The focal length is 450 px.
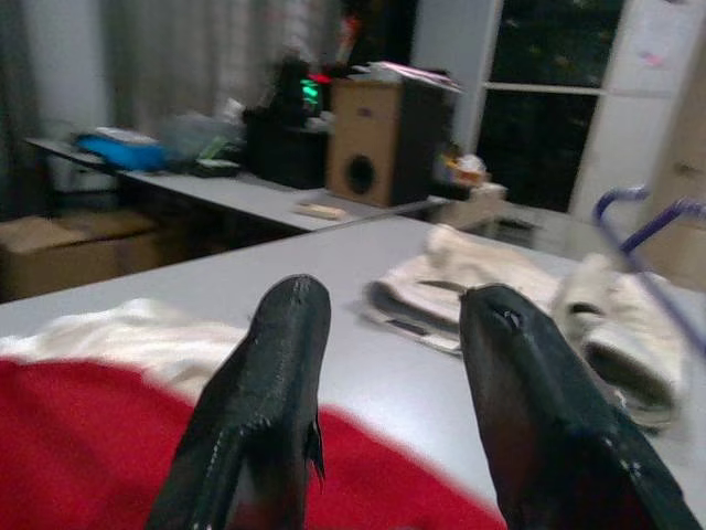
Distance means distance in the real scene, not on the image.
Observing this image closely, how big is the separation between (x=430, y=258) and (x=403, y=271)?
132 millimetres

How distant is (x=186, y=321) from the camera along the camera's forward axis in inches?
19.76

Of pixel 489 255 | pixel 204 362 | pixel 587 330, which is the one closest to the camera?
pixel 204 362

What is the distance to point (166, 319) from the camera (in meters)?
0.495

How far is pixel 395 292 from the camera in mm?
577

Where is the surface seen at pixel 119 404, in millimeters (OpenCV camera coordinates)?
(-139, 81, 263)

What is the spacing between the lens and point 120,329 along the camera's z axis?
0.435 meters

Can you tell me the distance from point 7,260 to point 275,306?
50.57 inches

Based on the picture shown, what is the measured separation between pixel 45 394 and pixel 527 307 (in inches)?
11.07

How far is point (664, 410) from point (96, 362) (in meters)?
0.490

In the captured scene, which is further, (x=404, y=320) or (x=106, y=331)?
(x=404, y=320)

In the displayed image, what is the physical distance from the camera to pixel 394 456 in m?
0.246

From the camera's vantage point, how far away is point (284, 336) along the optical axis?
0.074 meters

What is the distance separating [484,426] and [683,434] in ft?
1.523

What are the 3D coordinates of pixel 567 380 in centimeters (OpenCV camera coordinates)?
(3.1, 1.6, 6.5)

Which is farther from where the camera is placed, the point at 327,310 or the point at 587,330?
the point at 587,330

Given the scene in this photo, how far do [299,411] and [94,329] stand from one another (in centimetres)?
44.0

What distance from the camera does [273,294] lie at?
90mm

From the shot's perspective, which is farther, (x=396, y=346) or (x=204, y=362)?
(x=396, y=346)

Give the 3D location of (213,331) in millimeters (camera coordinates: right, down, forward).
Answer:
(-148, 67, 465)

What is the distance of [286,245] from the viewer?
83.6cm

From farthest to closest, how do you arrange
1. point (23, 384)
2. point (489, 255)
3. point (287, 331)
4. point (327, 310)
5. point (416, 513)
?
point (489, 255), point (23, 384), point (416, 513), point (327, 310), point (287, 331)

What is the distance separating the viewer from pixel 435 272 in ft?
2.414
